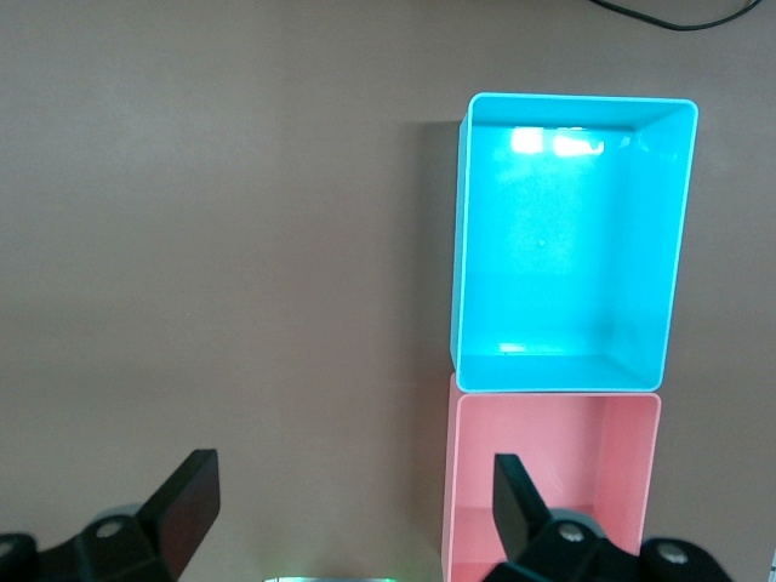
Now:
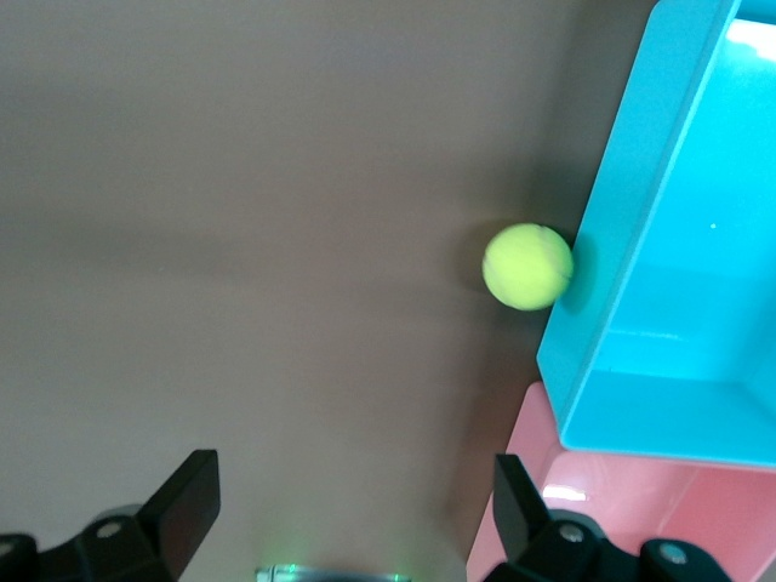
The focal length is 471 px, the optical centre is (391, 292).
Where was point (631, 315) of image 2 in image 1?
[507, 313]
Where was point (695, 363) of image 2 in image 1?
[565, 344]
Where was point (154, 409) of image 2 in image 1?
[182, 427]
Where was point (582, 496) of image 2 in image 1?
hidden
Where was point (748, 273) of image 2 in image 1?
[576, 273]
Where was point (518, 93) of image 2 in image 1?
[396, 181]
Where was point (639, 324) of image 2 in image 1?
[515, 318]
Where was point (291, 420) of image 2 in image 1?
[282, 425]
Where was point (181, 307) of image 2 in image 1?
[202, 341]
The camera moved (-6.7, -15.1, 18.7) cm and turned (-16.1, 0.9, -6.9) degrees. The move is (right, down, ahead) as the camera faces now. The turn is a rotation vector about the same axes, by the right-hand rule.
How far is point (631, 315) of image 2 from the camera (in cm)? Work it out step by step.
Same point in image 1: (507, 313)
Lens distortion: small
Without the rotation = (507, 313) rotated by (16.1, -0.9, 6.9) degrees = (506, 193)
Disparity in x = 506 - 631 = -125 px
Pixels from centre = 506 - 391 = 115 px
Depth = (focal length · move right - pixels from centre · move ahead) / disparity = (471 · (-6.7) - 115 · 18.7) / (-125) = (-3155.7 - 2150.5) / (-125) = -5306.2 / (-125) = 42.4 cm
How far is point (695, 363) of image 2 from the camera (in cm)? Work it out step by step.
Same point in image 1: (565, 344)
Lens distortion: small
Without the rotation = (565, 344) rotated by (16.1, -0.9, 6.9) degrees = (558, 231)
Disparity in x = 558 - 695 = -137 px
Pixels from centre = 558 - 391 = 167 px
Depth = (focal length · move right - pixels from centre · move ahead) / disparity = (471 · (-6.7) - 167 · 18.7) / (-137) = (-3155.7 - 3122.9) / (-137) = -6278.6 / (-137) = 45.8 cm
